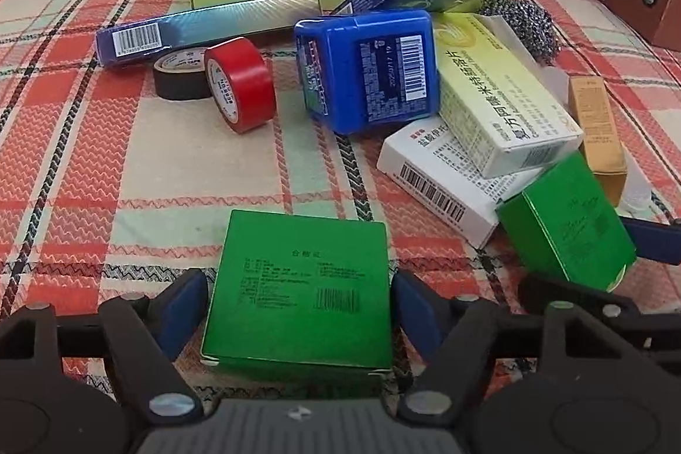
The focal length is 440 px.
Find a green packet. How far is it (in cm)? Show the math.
Location: (299, 302)
Edges: (213, 290), (389, 306)
Size in the image = √((389 - 213)² + (306 - 290)²) = 177 px
Physical size ≈ 5.6 cm
Depth = focal length × physical size / size in the image = 440 × 5.6 / 177 = 13.9 cm
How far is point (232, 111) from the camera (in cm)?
22.0
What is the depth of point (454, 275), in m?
0.171
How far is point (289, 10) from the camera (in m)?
0.266
